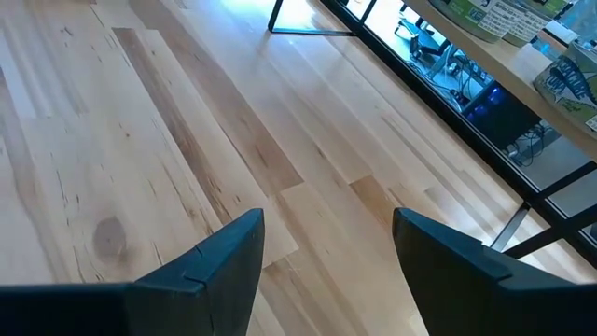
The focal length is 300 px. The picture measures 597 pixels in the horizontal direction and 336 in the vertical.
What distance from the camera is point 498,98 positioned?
8.362 feet

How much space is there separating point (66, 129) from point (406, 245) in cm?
23.7

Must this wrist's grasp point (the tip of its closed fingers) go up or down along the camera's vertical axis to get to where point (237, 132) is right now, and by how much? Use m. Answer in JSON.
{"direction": "up", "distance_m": 0.052}

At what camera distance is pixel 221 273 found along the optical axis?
0.213 ft

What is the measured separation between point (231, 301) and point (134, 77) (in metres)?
0.263

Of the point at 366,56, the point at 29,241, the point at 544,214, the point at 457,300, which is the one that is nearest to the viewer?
the point at 457,300

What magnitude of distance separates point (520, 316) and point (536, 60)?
375 millimetres

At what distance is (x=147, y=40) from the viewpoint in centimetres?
30.9

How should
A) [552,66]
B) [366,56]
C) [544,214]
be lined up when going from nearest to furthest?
[552,66] → [544,214] → [366,56]

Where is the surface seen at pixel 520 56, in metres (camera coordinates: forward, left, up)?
(0.299, -0.216, 0.111)

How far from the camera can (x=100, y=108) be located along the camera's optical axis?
23.3cm

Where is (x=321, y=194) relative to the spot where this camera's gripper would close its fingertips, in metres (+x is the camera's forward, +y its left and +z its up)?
(0.164, -0.005, -0.005)

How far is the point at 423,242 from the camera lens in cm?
8.4

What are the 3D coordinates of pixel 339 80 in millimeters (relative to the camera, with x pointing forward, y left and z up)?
(423, -48, 122)

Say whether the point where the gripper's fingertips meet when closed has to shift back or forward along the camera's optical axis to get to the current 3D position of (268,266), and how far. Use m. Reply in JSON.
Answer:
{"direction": "forward", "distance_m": 0.100}

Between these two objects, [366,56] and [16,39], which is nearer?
[16,39]

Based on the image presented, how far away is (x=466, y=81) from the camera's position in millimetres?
3101

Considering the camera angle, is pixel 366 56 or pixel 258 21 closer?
pixel 258 21

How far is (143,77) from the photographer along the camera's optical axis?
0.895ft

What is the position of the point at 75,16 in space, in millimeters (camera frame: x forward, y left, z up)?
(287, 220, 145)

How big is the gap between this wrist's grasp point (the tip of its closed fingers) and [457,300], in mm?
49

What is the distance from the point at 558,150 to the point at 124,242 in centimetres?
338.3

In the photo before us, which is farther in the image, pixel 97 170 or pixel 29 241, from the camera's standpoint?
pixel 97 170

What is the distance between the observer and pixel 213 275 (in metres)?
0.061

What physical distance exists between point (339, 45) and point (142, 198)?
1.350 feet

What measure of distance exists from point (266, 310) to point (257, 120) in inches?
6.95

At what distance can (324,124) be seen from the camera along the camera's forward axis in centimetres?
34.4
